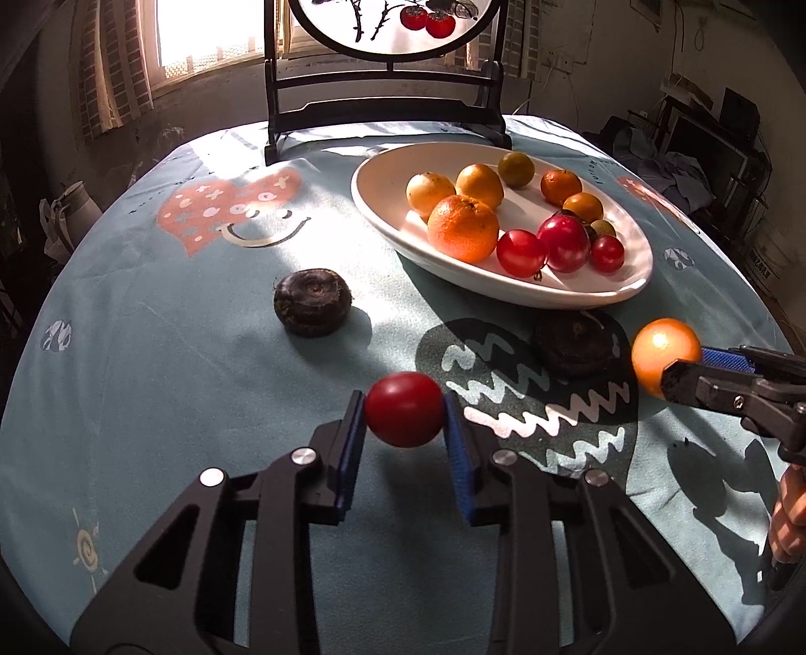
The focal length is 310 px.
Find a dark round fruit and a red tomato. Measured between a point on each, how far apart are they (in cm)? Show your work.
Dark round fruit: pixel (312, 299), depth ≈ 15.9 cm
Red tomato: pixel (605, 251), depth ≈ 19.1 cm
Gap in the image plane ≈ 20.3 cm
Depth gap = 19.1 − 15.9 = 3.2 cm
Distance = √(gap in the image plane² + depth gap²) = √(20.3² + 3.2²) = 20.6 cm
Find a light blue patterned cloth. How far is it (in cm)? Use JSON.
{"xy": [160, 367], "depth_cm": 13.8}
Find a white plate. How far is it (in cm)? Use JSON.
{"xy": [382, 178], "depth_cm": 25.1}
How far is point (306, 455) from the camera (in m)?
0.08
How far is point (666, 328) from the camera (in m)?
0.10
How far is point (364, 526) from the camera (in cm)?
10.4
